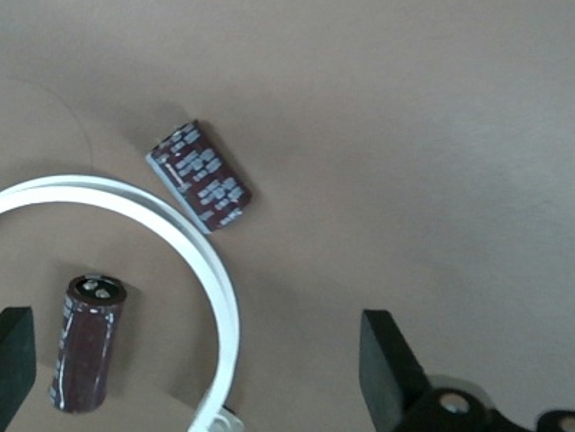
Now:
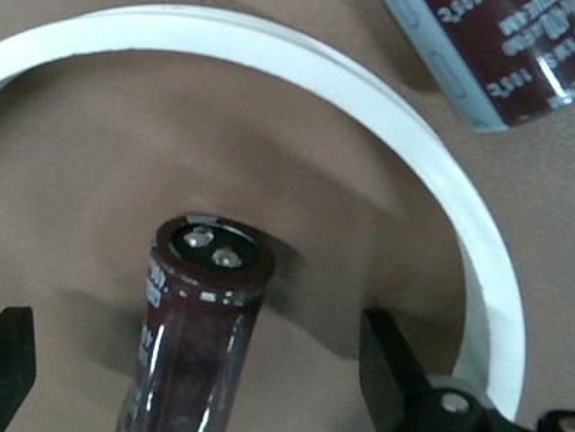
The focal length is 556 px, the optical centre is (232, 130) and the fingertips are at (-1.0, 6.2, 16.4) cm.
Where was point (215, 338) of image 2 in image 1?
[97, 331]
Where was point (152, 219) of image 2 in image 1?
[68, 277]
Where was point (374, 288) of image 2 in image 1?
[177, 306]
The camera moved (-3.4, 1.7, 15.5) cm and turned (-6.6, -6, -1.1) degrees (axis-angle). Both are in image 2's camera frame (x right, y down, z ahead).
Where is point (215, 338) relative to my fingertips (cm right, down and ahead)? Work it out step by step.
In image 1: (97, 331)
Lens distortion: small
With the camera's turn undone = (97, 331) rotated by (6.6, 6, 1.1) degrees = (158, 256)
Disparity in y = 256 − 338 = -82 px
Pixels from centre = 256 − 130 = 126 px
Depth = (focal length × move down − pixels from centre × move ahead) / disparity = (556 × 1.7 − 126 × 15.5) / (-82) = (945.2 − 1953) / (-82) = -1007.8 / (-82) = 12.3 cm
Right of the camera = (x − centre x) × depth / focal length = (215 − 232) × 12.3 / 556 = -0.4 cm
Down from the camera = (y − centre y) × depth / focal length = (338 − 130) × 12.3 / 556 = 4.6 cm
From the fingertips = (right, down, depth) − fingertips = (-0.4, 4.6, 12.3) − (-1.0, 6.2, 16.4) = (0.6, -1.6, -4.1) cm
Would the fingertips close on that exact spot? no
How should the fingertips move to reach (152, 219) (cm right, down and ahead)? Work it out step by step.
In image 1: (68, 277)
Lens distortion: small
With the camera's turn undone = (68, 277) rotated by (6.6, 6, 1.1) degrees = (131, 205)
Disparity in x = 131 − 152 = -21 px
Pixels from centre = 131 − 232 = -101 px
Depth = (focal length × move right − pixels from centre × move ahead) / disparity = (556 × (-3.4) − (-101) × 15.5) / (-21) = (-1890.4 − (-1565.5)) / (-21) = -324.9 / (-21) = 15.5 cm
Right of the camera = (x − centre x) × depth / focal length = (152 − 232) × 15.5 / 556 = -2.2 cm
Down from the camera = (y − centre y) × depth / focal length = (219 − 130) × 15.5 / 556 = 2.5 cm
From the fingertips = (right, down, depth) − fingertips = (-2.2, 2.5, 15.5) − (-1.0, 6.2, 16.4) = (-1.2, -3.7, -0.9) cm
Would the fingertips close on that exact spot? no
